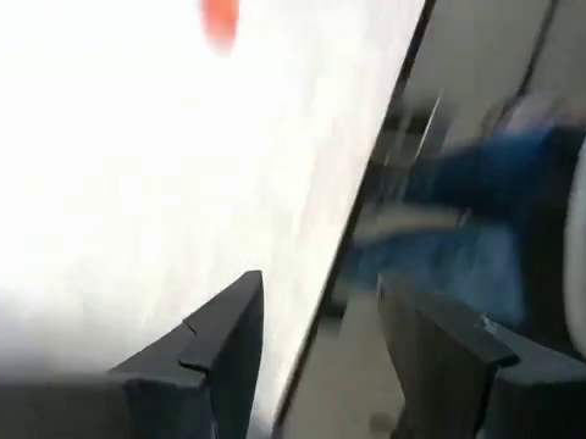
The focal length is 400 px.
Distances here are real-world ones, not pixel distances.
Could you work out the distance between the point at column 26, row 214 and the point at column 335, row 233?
0.209 metres
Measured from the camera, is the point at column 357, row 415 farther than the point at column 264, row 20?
Yes
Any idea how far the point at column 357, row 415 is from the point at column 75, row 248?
1.564 metres
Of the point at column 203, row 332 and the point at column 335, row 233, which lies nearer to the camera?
The point at column 203, row 332
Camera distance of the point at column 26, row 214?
0.193 metres
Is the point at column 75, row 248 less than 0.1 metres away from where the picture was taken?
No
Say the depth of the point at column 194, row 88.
0.231 metres
